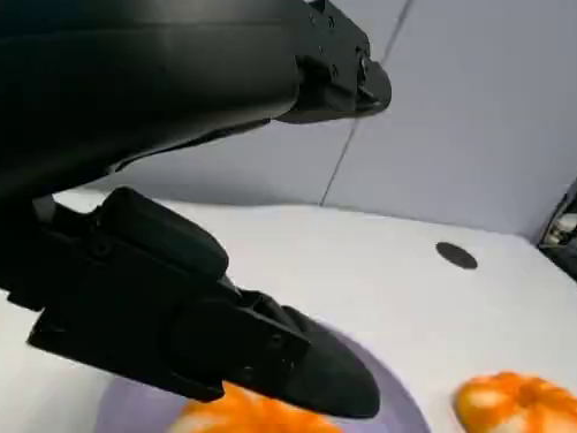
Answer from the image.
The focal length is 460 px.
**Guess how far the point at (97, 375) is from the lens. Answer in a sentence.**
Its depth is about 0.277 meters.

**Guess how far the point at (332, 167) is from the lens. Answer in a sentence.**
Its depth is about 0.524 meters.

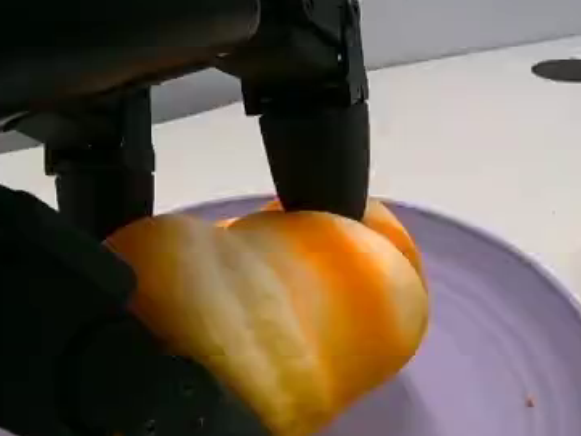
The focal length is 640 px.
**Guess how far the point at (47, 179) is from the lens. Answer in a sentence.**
Its depth is about 0.380 meters.

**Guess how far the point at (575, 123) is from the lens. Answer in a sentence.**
Its depth is about 0.382 meters.

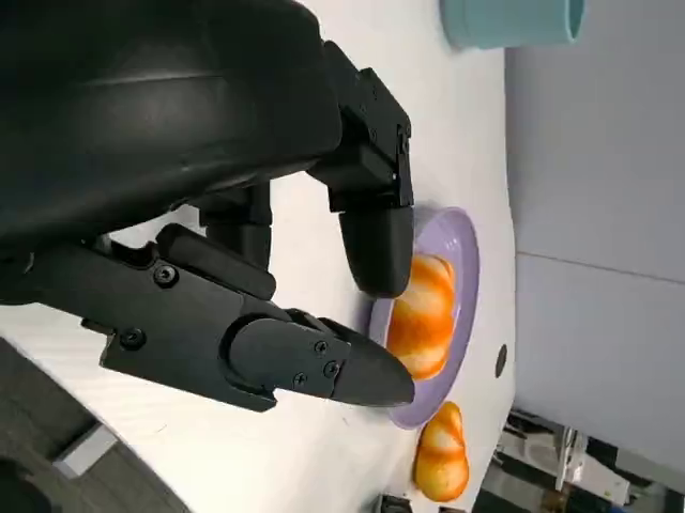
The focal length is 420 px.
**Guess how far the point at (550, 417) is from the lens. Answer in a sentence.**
Its depth is about 0.794 meters.

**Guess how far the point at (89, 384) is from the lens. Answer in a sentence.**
Its depth is about 0.162 meters.

